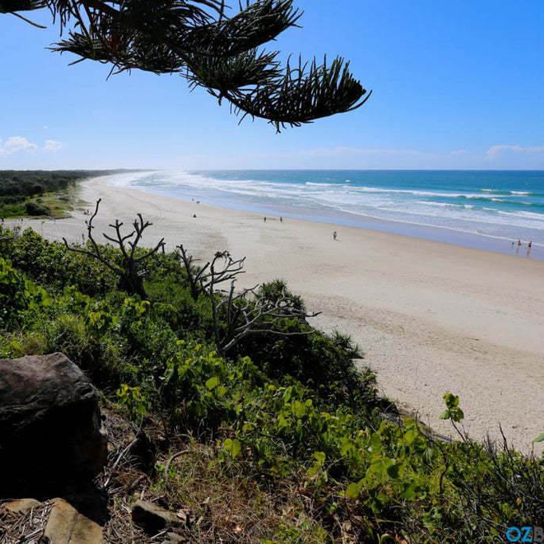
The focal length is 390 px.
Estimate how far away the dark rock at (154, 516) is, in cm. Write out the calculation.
Edges: (132, 503), (182, 526)
Actual size: about 28.3 cm
Size in pixels = sqrt((182 - 132)^2 + (526 - 503)^2) = 55 px
Depth = focal length * actual size / size in pixels = 390 * 28.3 / 55 = 200.7 cm
